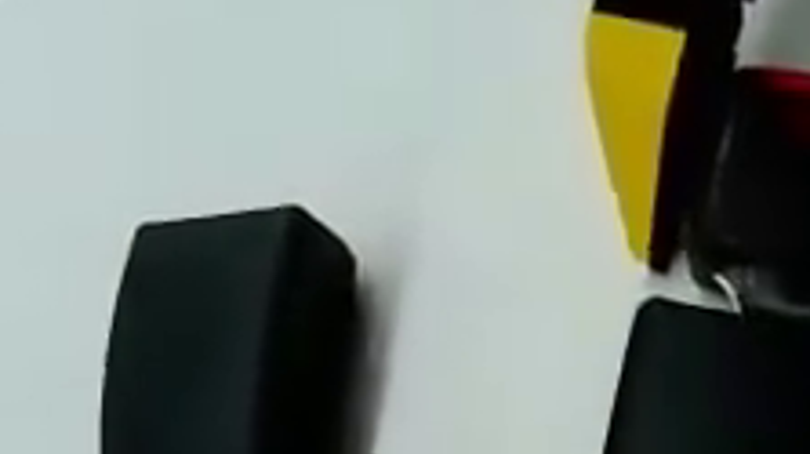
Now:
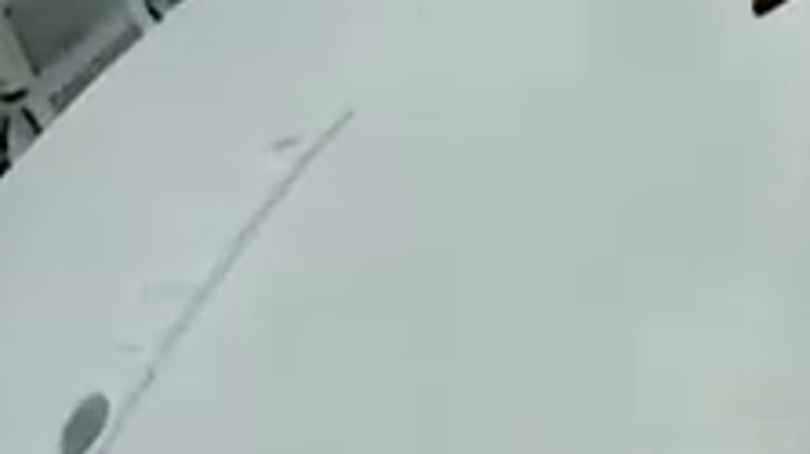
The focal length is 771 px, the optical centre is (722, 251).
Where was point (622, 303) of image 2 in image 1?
[215, 50]
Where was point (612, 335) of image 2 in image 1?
[196, 87]
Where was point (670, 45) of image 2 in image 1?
out of view
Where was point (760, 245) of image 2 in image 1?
out of view
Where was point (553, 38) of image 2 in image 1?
out of view
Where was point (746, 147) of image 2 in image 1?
out of view
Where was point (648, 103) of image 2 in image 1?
out of view
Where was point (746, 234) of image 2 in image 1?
out of view
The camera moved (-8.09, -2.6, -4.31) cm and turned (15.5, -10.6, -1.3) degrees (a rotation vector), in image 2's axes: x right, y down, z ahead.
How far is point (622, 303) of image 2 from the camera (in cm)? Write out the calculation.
Same point in image 1: (215, 50)
Lens distortion: too large to triangulate
Depth: about 27.4 cm
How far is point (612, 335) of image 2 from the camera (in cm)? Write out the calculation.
Same point in image 1: (196, 87)
Lens distortion: too large to triangulate
Depth: about 26.3 cm
